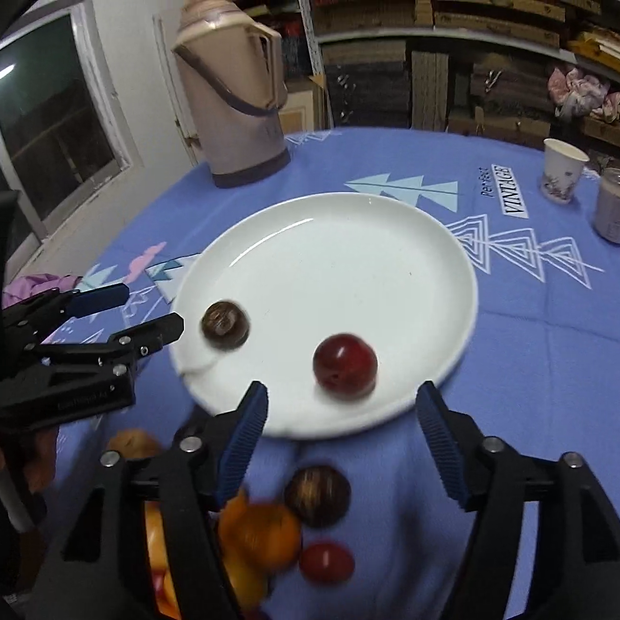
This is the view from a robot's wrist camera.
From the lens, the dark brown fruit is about 0.217 m away.
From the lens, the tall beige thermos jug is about 0.326 m away.
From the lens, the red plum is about 0.167 m away.
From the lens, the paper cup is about 0.282 m away.
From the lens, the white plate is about 0.288 m away.
